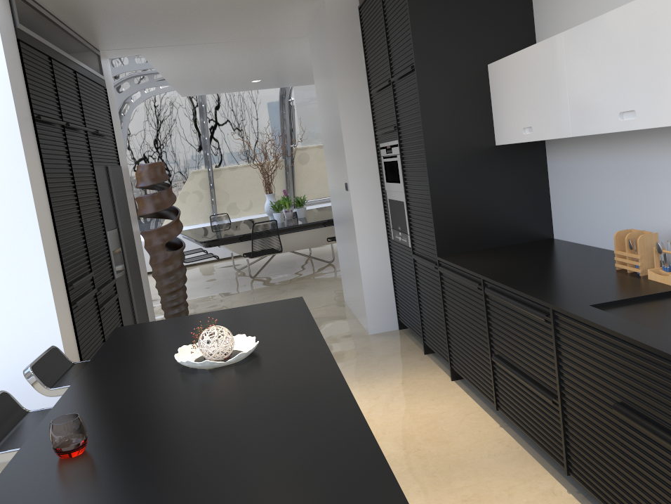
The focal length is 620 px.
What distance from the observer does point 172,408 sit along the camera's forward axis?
6.58 ft

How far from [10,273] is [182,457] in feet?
8.31

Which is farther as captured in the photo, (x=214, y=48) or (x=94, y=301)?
(x=214, y=48)

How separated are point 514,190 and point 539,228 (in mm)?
308

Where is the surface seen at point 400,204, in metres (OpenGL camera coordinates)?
(0.50, 0.37, -4.84)

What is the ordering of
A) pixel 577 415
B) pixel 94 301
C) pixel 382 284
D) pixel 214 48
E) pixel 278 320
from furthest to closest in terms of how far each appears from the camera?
pixel 214 48 > pixel 382 284 > pixel 94 301 > pixel 278 320 > pixel 577 415

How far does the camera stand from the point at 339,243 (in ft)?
22.0

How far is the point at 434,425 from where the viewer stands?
3588 millimetres

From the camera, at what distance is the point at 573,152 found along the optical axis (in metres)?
3.79

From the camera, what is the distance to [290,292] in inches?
312

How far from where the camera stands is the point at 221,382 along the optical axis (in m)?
2.20

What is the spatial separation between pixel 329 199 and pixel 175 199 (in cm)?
599

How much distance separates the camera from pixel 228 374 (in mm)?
2276

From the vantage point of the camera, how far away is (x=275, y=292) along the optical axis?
8.02 meters

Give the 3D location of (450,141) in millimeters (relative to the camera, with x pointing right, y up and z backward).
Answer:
(744, 710, -4015)

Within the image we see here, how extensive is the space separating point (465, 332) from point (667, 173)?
1.42 meters

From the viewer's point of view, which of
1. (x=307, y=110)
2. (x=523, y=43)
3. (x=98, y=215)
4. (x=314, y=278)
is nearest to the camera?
(x=523, y=43)

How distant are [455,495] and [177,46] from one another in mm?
5034

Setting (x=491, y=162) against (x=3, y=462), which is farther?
(x=491, y=162)

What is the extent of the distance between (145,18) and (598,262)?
388cm

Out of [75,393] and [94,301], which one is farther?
[94,301]

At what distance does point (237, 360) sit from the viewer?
94.0 inches

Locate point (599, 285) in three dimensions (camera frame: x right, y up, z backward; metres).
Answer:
(1.19, -0.15, -2.82)
